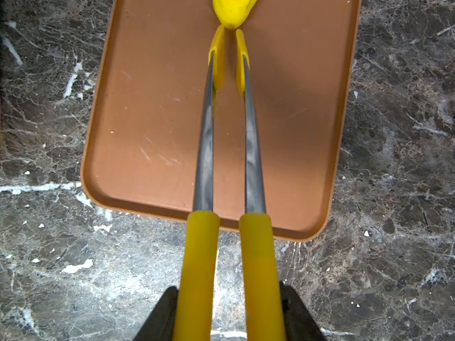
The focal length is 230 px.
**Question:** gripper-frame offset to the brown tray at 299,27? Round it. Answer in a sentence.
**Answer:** The displacement from the fingertips to the brown tray at 299,27 in the end-effector frame is 8 cm right, 10 cm up and 25 cm forward.

